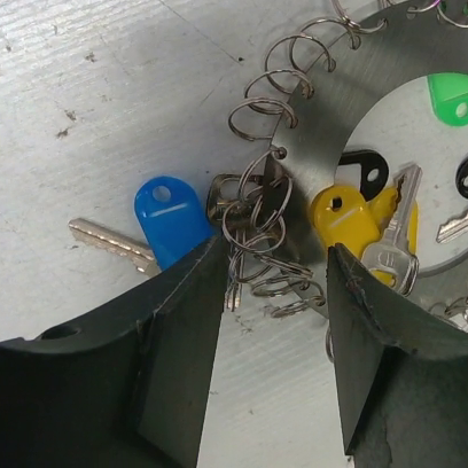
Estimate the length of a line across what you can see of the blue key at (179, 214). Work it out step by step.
Real size ≈ 2.1 cm
Edges: (144, 231), (200, 205)
Size in the image = √((200 − 144)² + (231 − 205)²) = 62 px
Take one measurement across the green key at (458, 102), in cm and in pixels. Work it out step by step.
Real size ≈ 2.0 cm
Edges: (458, 73), (458, 125)
Size in the image = 125 − 73 = 52 px
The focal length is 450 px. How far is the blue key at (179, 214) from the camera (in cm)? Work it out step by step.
Depth = focal length × real size / size in the image = 450 × 2.1 / 62 = 15.2 cm
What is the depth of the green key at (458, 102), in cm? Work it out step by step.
Depth = focal length × real size / size in the image = 450 × 2.0 / 52 = 17.3 cm
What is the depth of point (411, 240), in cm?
18.6
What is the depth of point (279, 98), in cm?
15.8
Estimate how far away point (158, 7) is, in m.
0.140
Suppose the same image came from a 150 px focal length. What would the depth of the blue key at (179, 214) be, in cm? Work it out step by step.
Depth = focal length × real size / size in the image = 150 × 2.1 / 62 = 5.1 cm
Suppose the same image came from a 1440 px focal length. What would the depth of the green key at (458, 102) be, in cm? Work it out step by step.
Depth = focal length × real size / size in the image = 1440 × 2.0 / 52 = 55.4 cm
